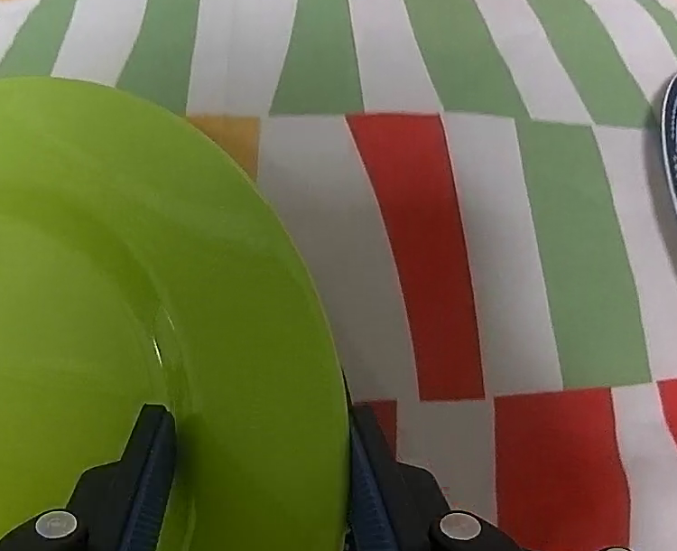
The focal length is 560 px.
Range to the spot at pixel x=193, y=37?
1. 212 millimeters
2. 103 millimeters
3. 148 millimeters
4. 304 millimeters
1.

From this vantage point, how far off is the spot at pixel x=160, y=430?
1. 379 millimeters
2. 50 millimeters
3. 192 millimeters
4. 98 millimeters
4.

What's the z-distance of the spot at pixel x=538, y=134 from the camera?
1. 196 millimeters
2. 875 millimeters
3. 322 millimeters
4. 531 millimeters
1.

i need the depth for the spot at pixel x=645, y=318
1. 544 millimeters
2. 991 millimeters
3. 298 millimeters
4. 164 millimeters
4.

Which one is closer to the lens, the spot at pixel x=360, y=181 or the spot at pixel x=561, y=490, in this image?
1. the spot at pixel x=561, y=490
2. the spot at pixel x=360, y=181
1.

